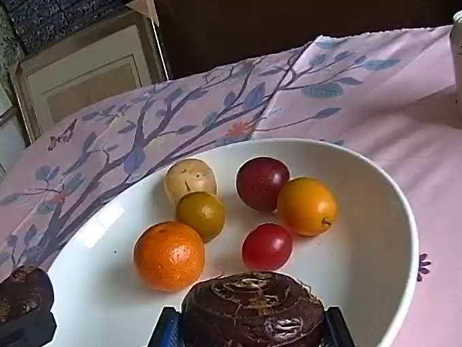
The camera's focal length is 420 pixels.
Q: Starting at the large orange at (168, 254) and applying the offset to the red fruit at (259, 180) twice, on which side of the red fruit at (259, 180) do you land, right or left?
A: right
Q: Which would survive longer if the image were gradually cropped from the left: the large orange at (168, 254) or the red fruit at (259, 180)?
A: the red fruit
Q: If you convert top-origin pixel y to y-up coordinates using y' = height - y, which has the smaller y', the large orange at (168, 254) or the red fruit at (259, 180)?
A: the large orange
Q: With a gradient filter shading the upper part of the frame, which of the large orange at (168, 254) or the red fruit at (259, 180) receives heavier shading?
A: the red fruit
